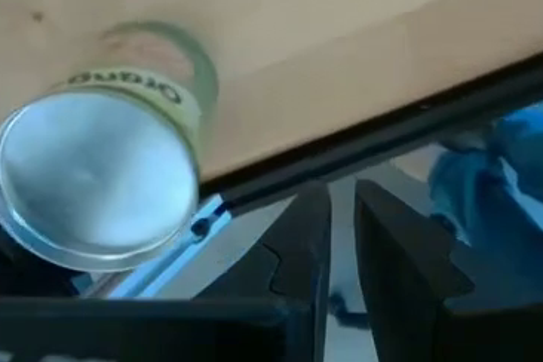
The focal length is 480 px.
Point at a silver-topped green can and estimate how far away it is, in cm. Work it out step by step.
Location: (94, 172)
Edge pixels: (57, 86), (185, 228)
Span in pixels = √((185 - 57)² + (228 - 86)²) = 191 px
Real span ≈ 6.4 cm
Distance = focal length · real span / span in pixels = 480 · 6.4 / 191 = 16.1 cm
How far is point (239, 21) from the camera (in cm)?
23.8
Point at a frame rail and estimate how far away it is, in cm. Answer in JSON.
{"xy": [481, 100], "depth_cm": 26.0}
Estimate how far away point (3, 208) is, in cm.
15.9
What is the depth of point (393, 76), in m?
0.26
